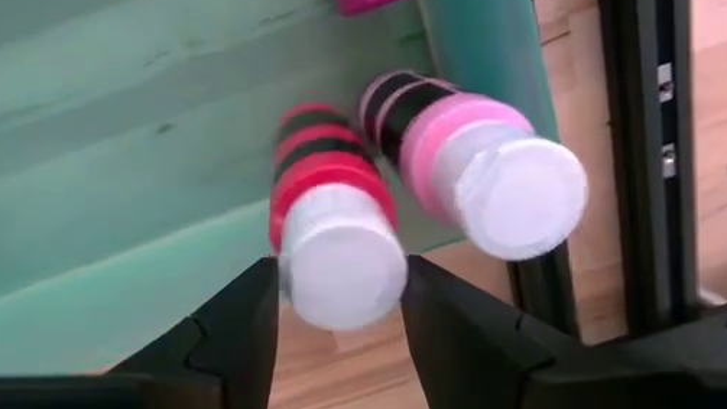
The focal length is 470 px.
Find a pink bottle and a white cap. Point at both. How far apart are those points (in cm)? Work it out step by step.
Pink bottle: at (493, 178), depth ≈ 9.3 cm
White cap: at (343, 256), depth ≈ 9.1 cm
Gap across the image ≈ 3.4 cm
Depth gap = 9.3 − 9.1 = 0.2 cm
Distance = √(gap across the image² + depth gap²) = √(3.4² + 0.2²) = 3.4 cm
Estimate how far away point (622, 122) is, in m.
0.197
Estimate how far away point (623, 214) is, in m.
0.217
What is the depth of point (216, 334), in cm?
6.8
